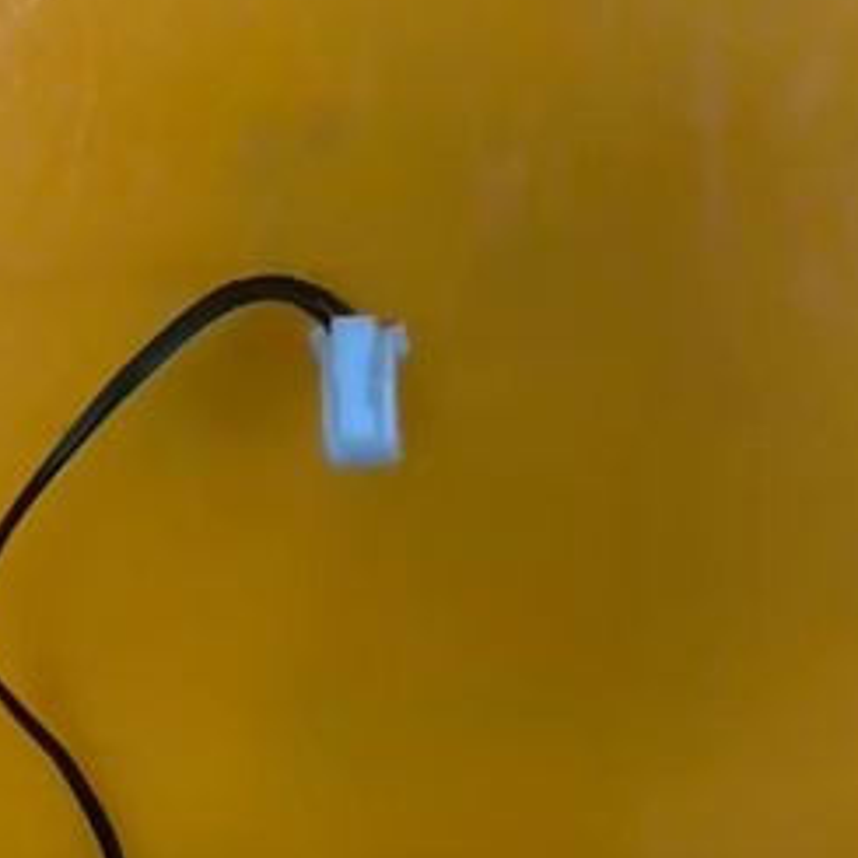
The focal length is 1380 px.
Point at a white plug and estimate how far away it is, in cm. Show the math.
Pixel: (358, 383)
Opposite edges: (360, 316), (360, 467)
Apparent size = 467 - 316 = 151 px
Physical size ≈ 1.0 cm
Distance from the camera = focal length × physical size / apparent size = 1380 × 1.0 / 151 = 9.1 cm
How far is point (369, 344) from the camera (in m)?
0.089
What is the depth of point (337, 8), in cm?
8.5
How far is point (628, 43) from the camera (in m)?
0.087
